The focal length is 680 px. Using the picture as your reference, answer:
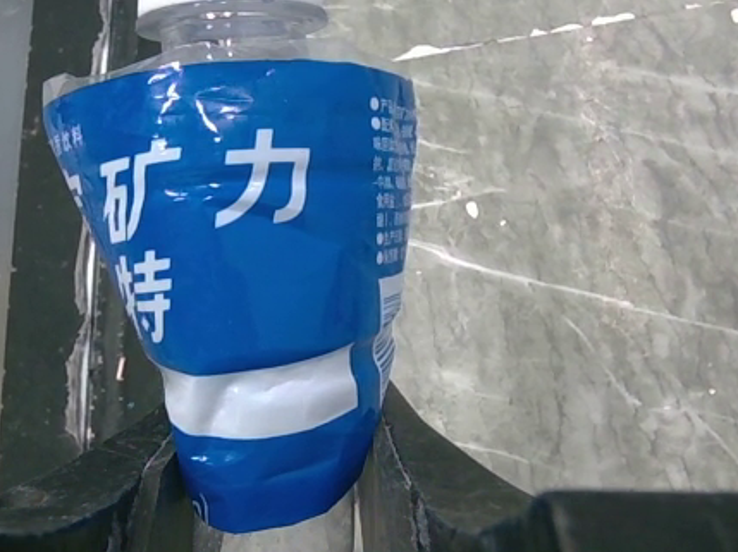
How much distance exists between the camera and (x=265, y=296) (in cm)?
8.7

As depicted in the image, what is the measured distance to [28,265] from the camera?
1.179 ft

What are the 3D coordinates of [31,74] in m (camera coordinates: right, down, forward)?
(-0.203, -0.121, 0.393)

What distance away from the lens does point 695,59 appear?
0.312 meters

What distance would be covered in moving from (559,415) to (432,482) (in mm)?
219

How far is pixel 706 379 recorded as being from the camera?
279 mm

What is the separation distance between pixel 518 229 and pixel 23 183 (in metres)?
0.275

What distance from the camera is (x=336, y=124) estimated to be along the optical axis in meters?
0.093

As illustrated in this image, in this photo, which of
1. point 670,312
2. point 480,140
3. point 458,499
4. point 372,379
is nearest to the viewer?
point 458,499

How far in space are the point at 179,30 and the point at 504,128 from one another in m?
0.242

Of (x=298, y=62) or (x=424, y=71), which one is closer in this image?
(x=298, y=62)

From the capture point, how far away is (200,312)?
86 millimetres

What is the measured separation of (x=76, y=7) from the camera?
1.303 feet

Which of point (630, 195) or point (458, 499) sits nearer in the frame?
point (458, 499)

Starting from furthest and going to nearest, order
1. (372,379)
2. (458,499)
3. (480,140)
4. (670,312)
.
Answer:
(480,140), (670,312), (372,379), (458,499)

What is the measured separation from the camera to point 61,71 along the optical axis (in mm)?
387

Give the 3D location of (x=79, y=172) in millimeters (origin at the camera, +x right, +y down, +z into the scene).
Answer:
(-41, -15, 93)

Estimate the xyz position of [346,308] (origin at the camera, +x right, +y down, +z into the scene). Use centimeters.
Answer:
(-0.3, 0.5, 9.3)

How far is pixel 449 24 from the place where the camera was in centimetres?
34.3

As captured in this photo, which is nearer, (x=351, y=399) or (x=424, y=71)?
(x=351, y=399)

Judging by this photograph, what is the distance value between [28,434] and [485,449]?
0.755 ft

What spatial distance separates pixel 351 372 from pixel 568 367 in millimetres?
216

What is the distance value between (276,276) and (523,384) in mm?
224
